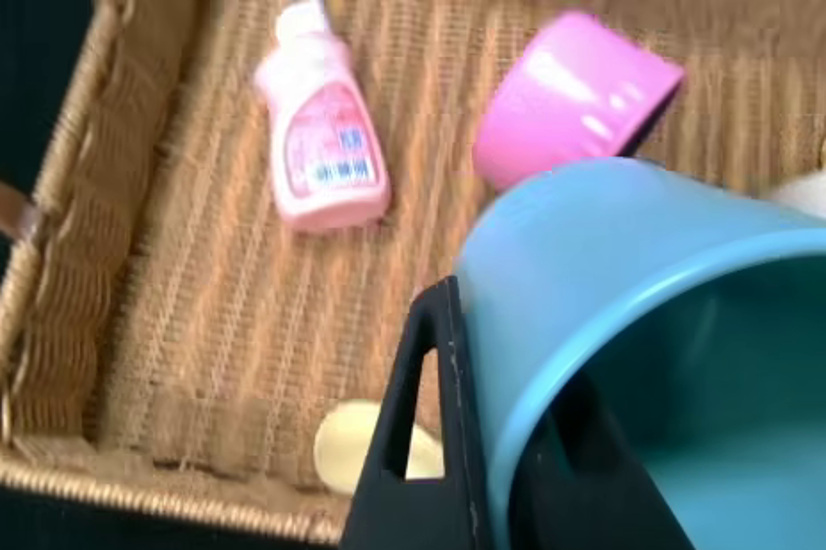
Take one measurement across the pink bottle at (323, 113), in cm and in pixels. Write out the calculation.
True size ≈ 4.7 cm
Edges: (270, 125), (366, 105)
Size in the image = √((366 − 270)² + (125 − 105)²) = 98 px
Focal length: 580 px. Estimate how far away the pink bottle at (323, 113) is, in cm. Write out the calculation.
Distance from the camera = focal length × true size / size in the image = 580 × 4.7 / 98 = 27.8 cm
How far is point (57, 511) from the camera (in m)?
0.261
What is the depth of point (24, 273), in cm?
21.7
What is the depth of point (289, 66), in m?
0.273
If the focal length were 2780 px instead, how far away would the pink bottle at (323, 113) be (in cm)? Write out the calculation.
Distance from the camera = focal length × true size / size in the image = 2780 × 4.7 / 98 = 133.3 cm
